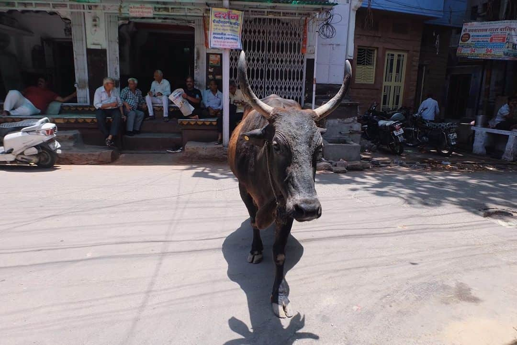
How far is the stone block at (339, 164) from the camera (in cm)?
761.9
